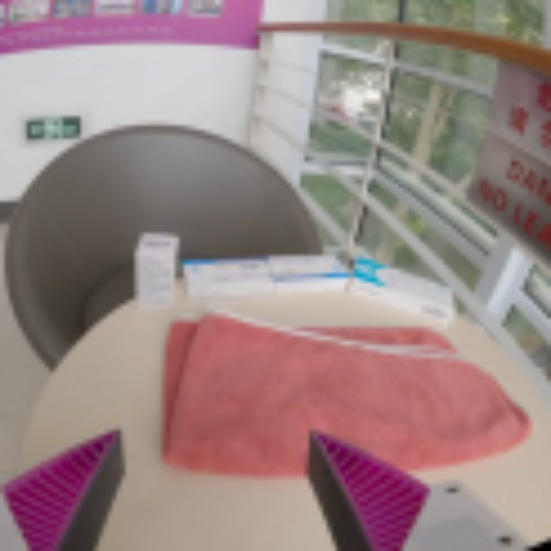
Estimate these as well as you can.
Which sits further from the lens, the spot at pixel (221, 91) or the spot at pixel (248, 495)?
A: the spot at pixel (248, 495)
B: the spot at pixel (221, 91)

B

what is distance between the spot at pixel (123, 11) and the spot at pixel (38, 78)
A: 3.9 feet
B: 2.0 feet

B

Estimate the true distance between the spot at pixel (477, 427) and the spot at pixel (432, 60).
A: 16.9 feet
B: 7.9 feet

B

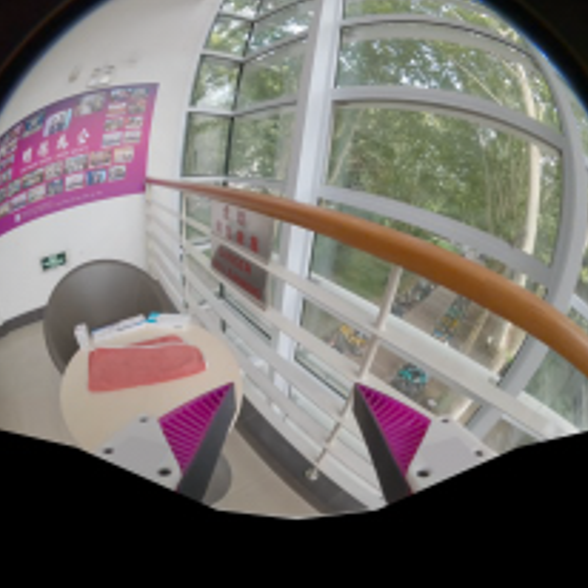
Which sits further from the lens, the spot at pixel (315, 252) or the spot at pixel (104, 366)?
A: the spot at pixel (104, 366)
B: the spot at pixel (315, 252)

B

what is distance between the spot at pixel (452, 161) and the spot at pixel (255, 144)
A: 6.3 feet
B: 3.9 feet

A

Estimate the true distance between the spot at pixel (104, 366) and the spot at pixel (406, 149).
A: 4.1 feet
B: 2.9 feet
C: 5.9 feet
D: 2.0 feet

C

